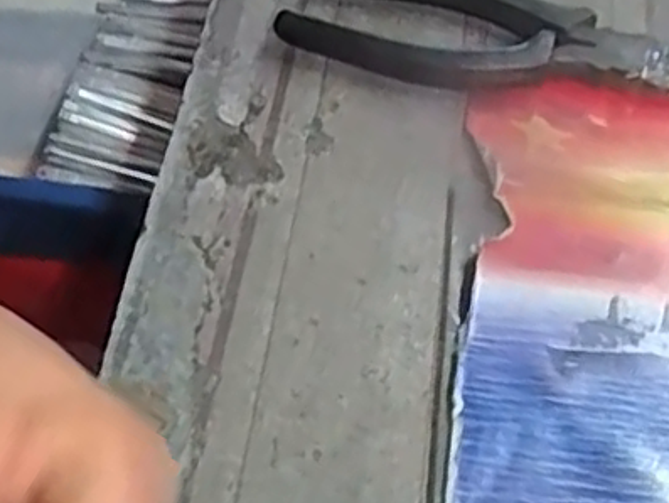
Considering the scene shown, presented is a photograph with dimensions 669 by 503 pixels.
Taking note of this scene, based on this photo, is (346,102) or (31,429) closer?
(31,429)

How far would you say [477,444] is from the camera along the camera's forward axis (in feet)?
0.95

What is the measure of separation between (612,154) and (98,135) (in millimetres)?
257

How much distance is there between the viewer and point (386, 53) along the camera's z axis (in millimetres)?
375

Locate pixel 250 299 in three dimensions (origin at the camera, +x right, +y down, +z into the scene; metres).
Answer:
(-0.027, 0.016, 0.322)

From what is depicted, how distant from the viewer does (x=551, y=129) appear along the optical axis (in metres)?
0.36

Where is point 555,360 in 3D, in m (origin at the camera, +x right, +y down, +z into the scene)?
(0.068, 0.033, 0.306)

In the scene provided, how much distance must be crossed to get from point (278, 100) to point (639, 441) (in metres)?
0.18

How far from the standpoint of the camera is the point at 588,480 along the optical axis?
0.938 feet

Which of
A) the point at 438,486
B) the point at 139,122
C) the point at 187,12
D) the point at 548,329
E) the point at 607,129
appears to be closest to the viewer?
the point at 438,486

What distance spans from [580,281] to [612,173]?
0.163 feet

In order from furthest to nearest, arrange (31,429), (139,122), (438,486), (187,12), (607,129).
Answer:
(187,12)
(139,122)
(607,129)
(438,486)
(31,429)

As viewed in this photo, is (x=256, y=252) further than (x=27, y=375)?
Yes

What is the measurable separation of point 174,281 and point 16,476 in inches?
5.19

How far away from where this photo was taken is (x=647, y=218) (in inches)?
13.21

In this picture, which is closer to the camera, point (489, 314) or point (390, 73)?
point (489, 314)

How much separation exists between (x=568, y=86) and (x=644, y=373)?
11.8 cm

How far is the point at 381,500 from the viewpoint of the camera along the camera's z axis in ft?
0.93

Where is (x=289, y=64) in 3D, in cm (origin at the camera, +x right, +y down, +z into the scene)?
(-1.8, -7.2, 38.3)

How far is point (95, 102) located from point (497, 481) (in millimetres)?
310

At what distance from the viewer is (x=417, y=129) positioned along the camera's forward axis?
1.190 feet

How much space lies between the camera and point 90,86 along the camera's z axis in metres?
0.51

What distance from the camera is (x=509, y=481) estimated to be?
0.28 metres
